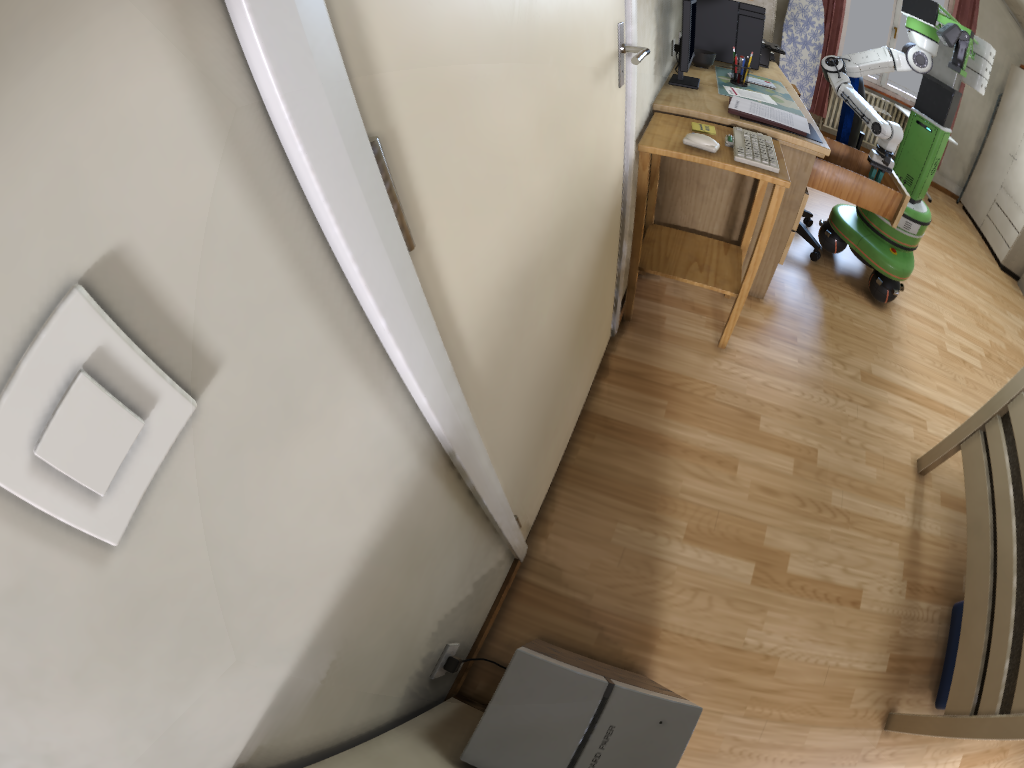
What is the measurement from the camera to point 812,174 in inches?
39.79

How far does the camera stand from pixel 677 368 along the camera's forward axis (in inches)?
54.20

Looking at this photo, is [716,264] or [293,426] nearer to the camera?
[293,426]

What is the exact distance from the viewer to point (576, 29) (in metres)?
0.415

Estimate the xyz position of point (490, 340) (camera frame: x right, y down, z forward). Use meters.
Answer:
(-0.026, -0.052, 0.482)

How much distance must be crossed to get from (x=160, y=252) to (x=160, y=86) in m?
0.073

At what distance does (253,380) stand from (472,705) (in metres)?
1.034

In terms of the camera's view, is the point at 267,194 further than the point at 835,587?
No

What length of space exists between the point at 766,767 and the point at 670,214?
75.39 inches

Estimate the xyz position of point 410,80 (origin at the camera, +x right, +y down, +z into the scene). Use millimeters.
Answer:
(-69, -207, 219)

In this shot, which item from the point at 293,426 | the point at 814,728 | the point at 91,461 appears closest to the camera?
the point at 91,461

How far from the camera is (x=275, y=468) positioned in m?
0.223

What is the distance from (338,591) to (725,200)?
1.591 m

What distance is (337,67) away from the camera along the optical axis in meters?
0.154

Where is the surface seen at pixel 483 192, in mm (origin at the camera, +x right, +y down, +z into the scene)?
(-27, -183, 360)

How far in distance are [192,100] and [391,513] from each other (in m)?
0.366

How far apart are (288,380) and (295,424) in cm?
3.1

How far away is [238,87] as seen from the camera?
0.122 metres

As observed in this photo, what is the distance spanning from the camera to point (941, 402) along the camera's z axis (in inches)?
43.12

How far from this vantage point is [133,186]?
0.099 m

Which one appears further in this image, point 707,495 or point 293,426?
point 707,495

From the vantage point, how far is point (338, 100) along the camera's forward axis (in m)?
0.164

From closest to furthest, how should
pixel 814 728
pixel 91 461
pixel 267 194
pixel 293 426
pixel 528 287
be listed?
pixel 91 461 < pixel 267 194 < pixel 293 426 < pixel 528 287 < pixel 814 728
